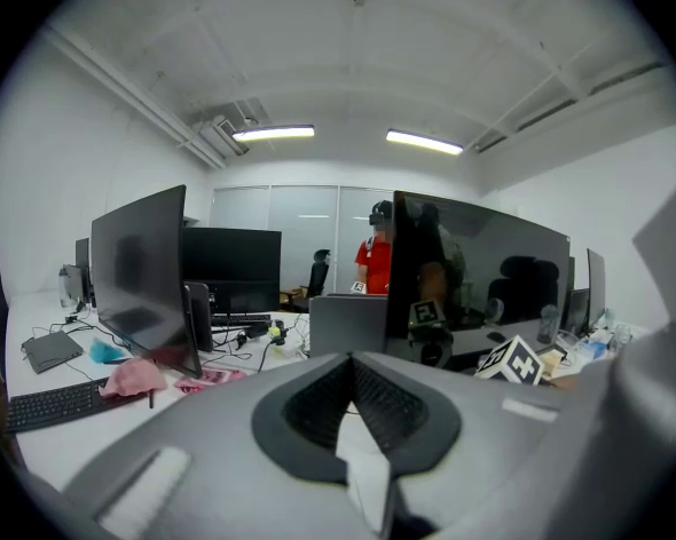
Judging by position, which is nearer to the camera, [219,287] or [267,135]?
[219,287]

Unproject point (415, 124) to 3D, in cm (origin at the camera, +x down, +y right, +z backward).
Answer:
(-267.6, 138.5, -240.7)

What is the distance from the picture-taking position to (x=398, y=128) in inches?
103.02

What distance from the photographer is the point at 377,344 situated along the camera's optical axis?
0.432 meters

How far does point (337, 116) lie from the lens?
2.457 m

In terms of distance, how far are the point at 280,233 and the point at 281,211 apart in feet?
7.472

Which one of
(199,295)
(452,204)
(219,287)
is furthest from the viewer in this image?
(219,287)

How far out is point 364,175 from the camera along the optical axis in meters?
2.729

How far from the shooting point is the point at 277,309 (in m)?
0.787

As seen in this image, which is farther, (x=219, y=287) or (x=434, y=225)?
(x=219, y=287)

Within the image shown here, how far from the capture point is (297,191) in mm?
2744

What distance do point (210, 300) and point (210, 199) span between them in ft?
10.390

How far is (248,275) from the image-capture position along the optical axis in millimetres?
718

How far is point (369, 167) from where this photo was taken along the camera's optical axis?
8.917ft

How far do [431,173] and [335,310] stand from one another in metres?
3.460

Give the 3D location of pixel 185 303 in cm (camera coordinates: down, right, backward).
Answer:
(6.1, -27.9, -25.4)

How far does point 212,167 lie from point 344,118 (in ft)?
8.815

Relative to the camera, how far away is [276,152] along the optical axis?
106.22 inches

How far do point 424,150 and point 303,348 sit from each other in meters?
3.765

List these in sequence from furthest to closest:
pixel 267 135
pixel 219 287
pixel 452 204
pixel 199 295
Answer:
pixel 267 135, pixel 219 287, pixel 199 295, pixel 452 204

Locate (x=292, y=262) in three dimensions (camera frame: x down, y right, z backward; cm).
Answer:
(-12.4, -74.9, -280.7)

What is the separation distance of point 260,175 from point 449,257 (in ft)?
11.028

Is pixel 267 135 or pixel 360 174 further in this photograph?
pixel 360 174
